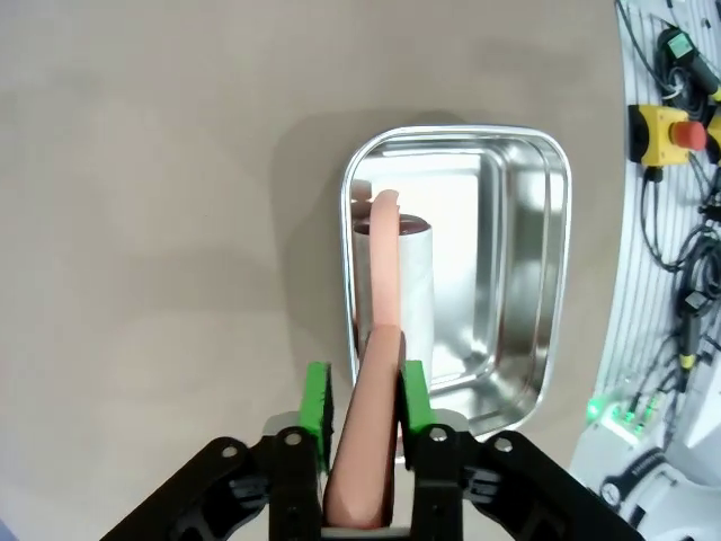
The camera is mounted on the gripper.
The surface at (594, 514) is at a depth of 69 millimetres.
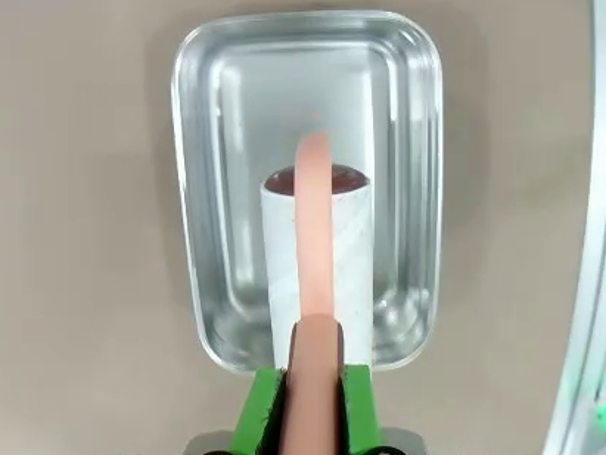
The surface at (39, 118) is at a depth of 296 millimetres.
